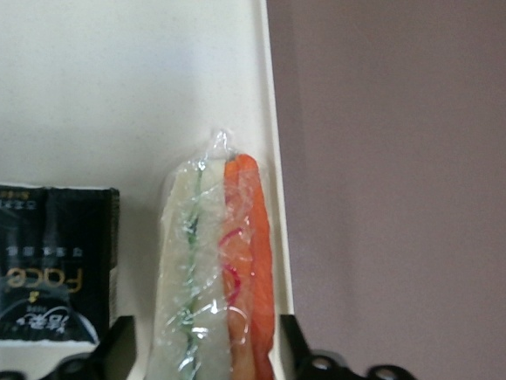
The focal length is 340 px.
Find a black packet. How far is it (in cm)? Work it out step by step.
Pixel: (53, 236)
Endpoints: (49, 340), (53, 188)
Apparent size = √((53 − 49)² + (340 − 188)²) = 152 px
Physical size ≈ 6.8 cm
Distance from the camera = focal length × physical size ÷ apparent size = 340 × 6.8 ÷ 152 = 15.2 cm
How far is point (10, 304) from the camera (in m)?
0.145
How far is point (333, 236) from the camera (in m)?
0.198
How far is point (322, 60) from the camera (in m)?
0.196
